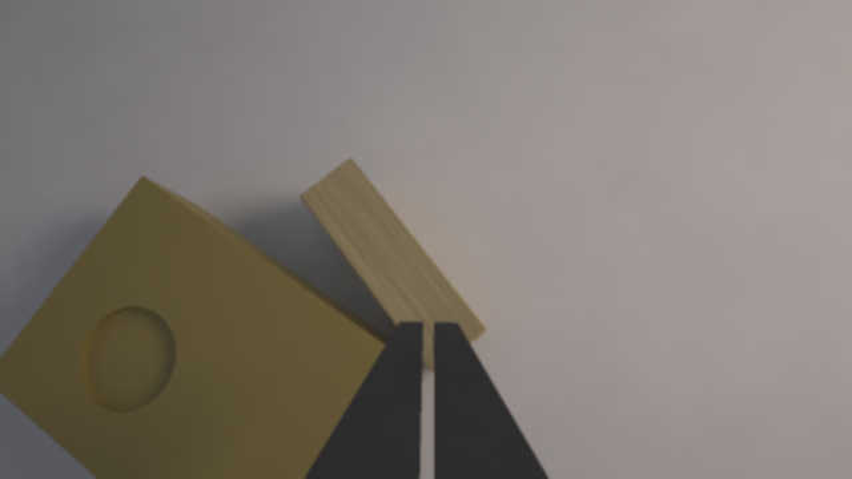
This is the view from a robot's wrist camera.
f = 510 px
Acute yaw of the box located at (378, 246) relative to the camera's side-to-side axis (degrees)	52°
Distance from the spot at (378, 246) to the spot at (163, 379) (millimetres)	118 millimetres
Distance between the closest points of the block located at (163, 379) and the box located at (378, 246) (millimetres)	6 millimetres
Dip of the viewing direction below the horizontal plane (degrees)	76°
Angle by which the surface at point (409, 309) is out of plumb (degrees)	90°
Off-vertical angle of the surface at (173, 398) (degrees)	90°
